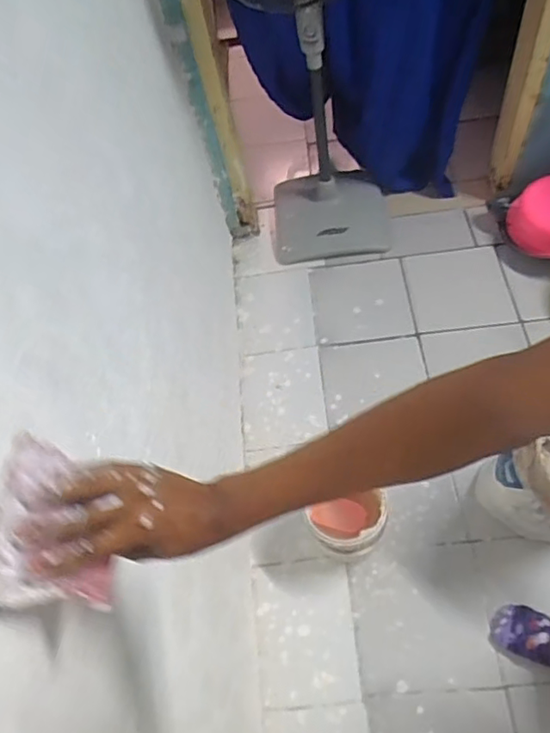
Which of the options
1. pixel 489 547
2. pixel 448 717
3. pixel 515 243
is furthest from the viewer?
pixel 515 243

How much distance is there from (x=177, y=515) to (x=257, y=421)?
1.14m

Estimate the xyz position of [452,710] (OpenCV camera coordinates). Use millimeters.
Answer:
(358, 691, 1194)

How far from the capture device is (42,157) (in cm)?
153.3

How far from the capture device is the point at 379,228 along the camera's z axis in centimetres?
179.0

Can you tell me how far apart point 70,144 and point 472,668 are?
5.172ft

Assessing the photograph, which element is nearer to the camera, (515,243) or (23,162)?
(23,162)

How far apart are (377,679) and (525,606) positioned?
1.189 feet

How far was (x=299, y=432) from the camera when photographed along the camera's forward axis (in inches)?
61.86

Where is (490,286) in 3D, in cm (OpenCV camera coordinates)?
(62.8, -23.7, 166.0)

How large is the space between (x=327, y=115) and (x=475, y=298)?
69.2cm

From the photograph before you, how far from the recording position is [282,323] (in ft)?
5.61

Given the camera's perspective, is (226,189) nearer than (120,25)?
No

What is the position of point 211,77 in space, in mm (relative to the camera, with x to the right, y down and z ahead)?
(-168, -763, 1474)

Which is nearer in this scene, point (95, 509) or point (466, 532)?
point (95, 509)

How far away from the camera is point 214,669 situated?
2.961 ft

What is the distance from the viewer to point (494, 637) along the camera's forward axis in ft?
4.06

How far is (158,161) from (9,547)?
4.421 ft

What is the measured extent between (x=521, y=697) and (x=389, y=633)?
275 mm

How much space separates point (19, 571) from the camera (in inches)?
16.20

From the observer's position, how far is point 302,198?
1826 mm

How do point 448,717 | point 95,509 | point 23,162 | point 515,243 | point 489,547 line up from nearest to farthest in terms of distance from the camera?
1. point 95,509
2. point 448,717
3. point 489,547
4. point 23,162
5. point 515,243

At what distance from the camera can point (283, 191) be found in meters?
1.84
